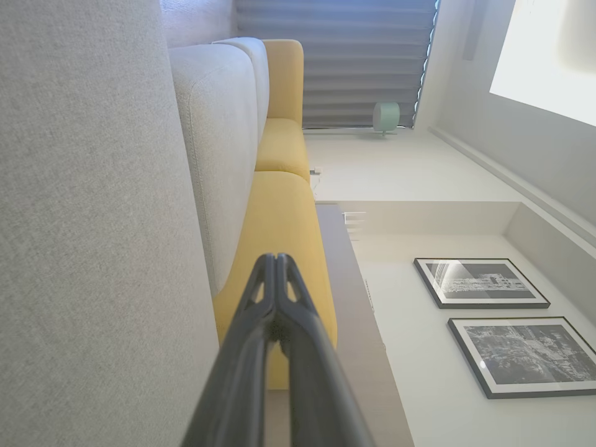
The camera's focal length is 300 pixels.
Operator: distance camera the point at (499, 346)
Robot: ~4.9 ft
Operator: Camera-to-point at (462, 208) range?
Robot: ~7.5 ft
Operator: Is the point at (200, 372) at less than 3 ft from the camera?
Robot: yes
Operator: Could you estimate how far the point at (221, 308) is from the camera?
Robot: ~2.8 ft
